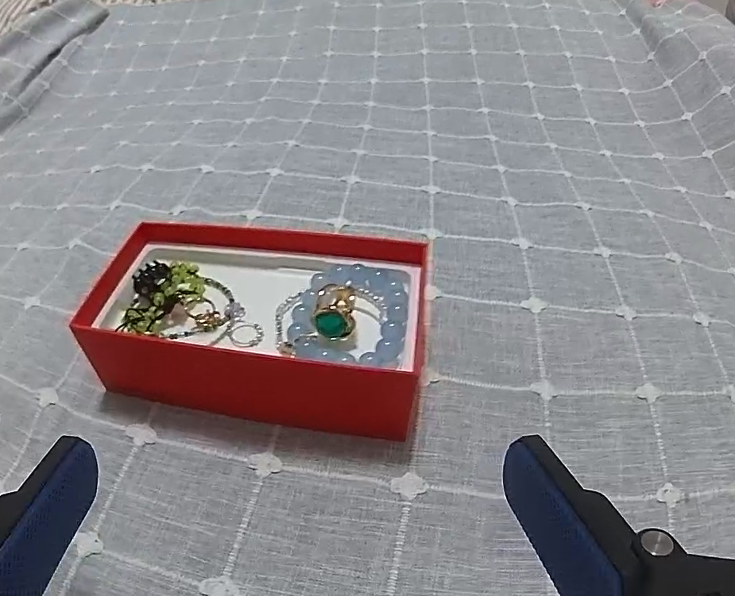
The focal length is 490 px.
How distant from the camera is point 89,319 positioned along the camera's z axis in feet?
0.767

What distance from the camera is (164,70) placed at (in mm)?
712

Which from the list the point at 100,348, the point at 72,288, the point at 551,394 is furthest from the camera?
the point at 72,288

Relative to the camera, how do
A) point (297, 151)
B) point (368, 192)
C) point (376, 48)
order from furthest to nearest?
point (376, 48) > point (297, 151) > point (368, 192)

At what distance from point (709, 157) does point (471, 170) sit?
1.016 feet

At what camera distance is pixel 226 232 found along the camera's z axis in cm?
28.2

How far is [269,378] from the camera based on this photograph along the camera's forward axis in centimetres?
22.0

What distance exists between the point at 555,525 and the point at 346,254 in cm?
21.3

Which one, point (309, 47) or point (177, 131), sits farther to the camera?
point (309, 47)

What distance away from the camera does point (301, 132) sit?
1.710 feet

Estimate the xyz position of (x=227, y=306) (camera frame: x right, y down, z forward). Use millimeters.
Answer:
(-76, 5, 257)

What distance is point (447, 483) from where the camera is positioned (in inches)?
8.72

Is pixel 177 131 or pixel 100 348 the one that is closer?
pixel 100 348

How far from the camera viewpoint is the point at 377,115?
57.0cm

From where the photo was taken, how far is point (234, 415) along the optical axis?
0.819ft

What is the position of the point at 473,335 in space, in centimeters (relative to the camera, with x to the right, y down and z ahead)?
(6.6, 2.3, 29.9)

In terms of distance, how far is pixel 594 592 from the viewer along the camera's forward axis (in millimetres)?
66

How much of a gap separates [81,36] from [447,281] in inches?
35.09

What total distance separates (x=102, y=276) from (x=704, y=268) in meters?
0.448

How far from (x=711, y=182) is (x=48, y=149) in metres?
0.826

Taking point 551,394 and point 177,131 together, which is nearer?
point 551,394

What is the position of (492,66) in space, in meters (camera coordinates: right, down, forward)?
(0.184, -0.323, 0.619)

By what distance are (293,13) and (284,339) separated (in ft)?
2.365
